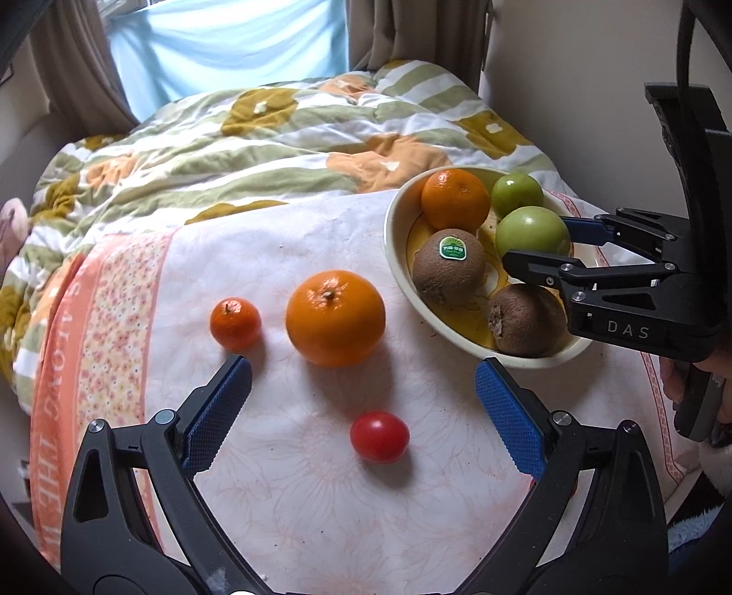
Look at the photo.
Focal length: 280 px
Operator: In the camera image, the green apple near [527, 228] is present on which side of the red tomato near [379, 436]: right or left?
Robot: Right
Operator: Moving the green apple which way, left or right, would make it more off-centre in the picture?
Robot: Right
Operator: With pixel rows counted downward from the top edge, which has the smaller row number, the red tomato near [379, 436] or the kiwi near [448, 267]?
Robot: The kiwi
